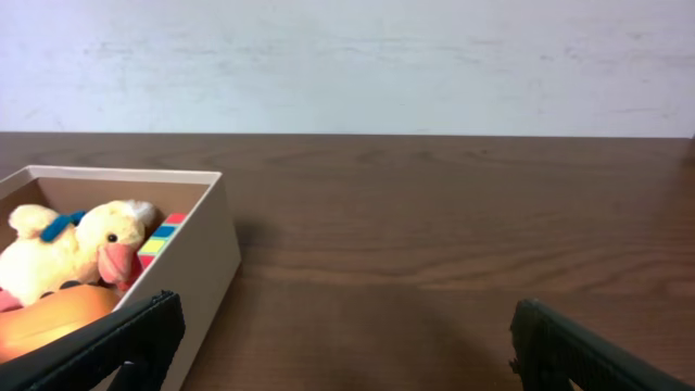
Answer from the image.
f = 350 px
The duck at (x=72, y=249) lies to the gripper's left.
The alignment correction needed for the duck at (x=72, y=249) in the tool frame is 0.21 m to the left and 0.08 m down.
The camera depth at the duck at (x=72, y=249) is 0.27 m.
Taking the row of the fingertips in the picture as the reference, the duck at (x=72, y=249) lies above it.
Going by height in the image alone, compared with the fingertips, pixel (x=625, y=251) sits higher.
